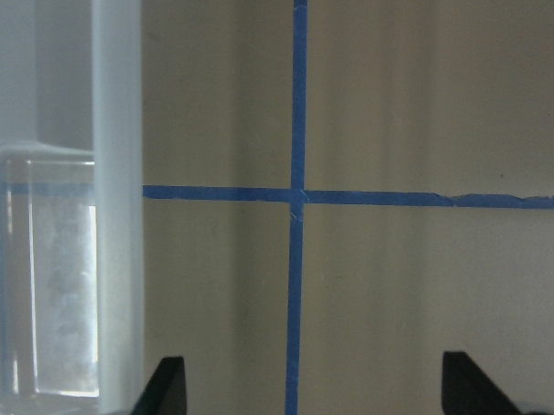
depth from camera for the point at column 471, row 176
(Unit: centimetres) Approximately 30.9 centimetres.
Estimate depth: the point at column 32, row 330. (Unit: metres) Approximately 0.330 metres.
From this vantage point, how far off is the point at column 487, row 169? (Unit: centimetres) Approximately 30.8 centimetres.
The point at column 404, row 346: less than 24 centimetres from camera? No.
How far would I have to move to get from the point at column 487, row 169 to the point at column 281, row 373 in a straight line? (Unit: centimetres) Approximately 21.7 centimetres.
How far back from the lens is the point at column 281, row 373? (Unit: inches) Approximately 12.8 inches.
